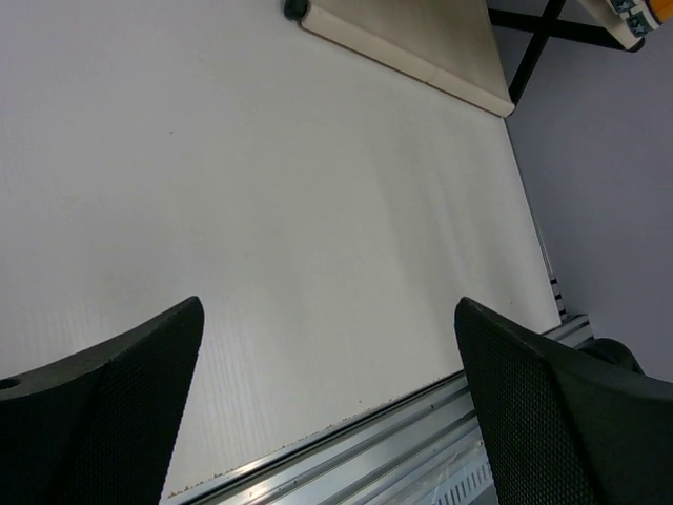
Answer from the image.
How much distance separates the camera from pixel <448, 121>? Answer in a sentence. It's roughly 63.8 cm from the lens.
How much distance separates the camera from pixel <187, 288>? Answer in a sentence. It's roughly 32.3 cm from the lens.
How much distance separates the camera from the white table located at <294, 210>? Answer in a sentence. It's roughly 40.9 cm from the lens.
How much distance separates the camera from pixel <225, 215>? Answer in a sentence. It's roughly 36.0 cm from the lens.
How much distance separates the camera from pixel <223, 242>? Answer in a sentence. It's roughly 35.2 cm from the lens.
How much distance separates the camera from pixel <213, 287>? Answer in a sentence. It's roughly 33.7 cm from the lens.
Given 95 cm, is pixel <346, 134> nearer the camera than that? Yes
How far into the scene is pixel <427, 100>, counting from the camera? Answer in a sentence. Its depth is about 61.6 cm.
